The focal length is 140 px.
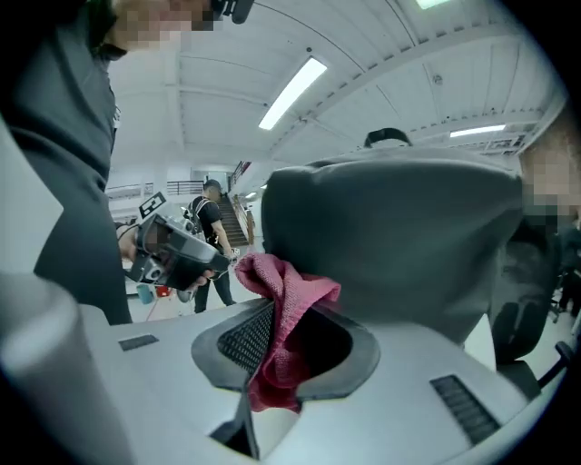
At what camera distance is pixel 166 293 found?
70.55 inches

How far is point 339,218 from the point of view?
10.4 cm

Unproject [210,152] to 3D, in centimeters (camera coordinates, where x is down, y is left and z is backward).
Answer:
(-167.1, 167.1, -248.6)

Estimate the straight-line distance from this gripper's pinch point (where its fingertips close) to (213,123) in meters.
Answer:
2.85

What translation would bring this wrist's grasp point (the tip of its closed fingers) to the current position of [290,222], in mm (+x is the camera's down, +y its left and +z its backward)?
(-60, -9, -18)

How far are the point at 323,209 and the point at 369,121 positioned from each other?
126.15 inches

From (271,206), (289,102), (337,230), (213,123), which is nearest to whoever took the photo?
(337,230)

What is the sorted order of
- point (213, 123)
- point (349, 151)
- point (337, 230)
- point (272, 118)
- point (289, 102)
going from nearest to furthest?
point (337, 230), point (289, 102), point (272, 118), point (213, 123), point (349, 151)

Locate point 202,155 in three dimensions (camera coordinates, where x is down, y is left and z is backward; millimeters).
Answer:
(-1573, 1804, -2430)

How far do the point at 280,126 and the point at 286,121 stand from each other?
0.18 meters

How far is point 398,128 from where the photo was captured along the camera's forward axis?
2039mm

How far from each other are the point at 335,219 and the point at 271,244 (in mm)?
69

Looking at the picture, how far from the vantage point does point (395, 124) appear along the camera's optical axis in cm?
195.2

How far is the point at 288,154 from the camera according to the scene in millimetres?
3469

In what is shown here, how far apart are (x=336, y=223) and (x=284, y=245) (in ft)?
0.17

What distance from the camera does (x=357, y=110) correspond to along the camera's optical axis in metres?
1.75

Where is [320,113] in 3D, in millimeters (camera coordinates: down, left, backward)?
(-1815, -510, -1722)

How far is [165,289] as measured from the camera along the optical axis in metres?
1.79

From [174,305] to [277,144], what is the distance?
12.140 feet

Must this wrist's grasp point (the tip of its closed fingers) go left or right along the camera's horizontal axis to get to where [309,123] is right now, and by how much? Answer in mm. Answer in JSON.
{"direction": "right", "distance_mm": 356}

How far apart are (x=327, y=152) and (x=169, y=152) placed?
149.08 inches

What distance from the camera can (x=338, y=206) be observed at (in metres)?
0.10

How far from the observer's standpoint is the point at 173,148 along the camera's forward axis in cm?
206.2

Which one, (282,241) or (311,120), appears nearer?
(282,241)

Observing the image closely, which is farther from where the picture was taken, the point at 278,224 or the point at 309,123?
the point at 309,123

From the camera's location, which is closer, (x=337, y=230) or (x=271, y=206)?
(x=337, y=230)
